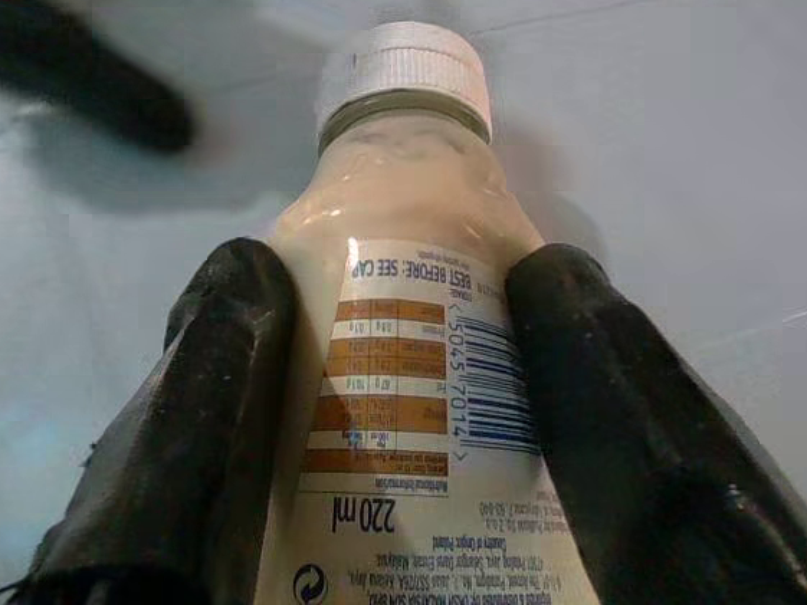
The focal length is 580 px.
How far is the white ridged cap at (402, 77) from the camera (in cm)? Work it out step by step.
Real size ≈ 3.4 cm
Edges: (322, 77), (484, 77)
Size in the image = 484 − 322 = 162 px
Depth = focal length × real size / size in the image = 580 × 3.4 / 162 = 12.2 cm
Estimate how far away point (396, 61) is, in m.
0.116
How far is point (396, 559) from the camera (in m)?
0.069
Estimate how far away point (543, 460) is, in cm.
7.9
